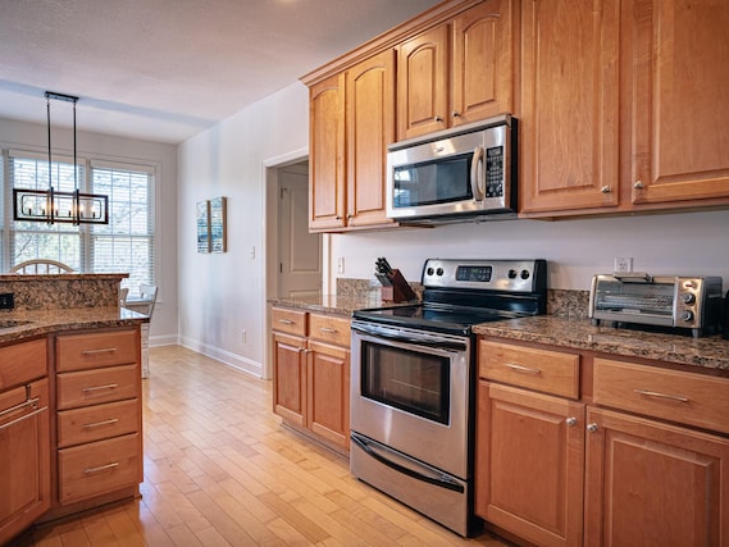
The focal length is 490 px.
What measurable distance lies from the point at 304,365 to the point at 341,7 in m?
2.16

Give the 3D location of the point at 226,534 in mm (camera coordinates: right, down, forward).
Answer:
(-586, 1106, 2049)

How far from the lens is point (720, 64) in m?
1.61

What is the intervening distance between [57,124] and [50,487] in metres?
4.74

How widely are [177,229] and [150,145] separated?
1123 mm

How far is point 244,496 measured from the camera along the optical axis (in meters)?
2.38

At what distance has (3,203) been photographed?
5218mm

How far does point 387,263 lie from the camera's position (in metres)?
3.15

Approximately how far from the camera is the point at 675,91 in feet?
5.58

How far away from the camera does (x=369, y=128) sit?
2897mm

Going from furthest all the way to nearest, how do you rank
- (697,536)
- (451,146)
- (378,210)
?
(378,210), (451,146), (697,536)

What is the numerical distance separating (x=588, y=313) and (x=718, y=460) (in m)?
0.82

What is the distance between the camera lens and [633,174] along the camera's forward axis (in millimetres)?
1821

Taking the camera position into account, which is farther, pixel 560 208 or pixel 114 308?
pixel 114 308

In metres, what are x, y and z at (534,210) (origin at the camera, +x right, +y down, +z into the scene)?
(0.74, -0.27, 2.13)

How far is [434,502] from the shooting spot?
2137mm

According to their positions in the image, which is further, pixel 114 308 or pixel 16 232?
pixel 16 232

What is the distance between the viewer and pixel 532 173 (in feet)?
6.97

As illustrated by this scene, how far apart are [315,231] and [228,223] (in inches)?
85.4

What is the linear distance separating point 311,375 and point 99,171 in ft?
14.8

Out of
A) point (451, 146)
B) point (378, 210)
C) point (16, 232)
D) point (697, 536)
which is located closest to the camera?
point (697, 536)

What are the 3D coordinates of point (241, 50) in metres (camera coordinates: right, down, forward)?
(-0.89, -1.61, 3.50)
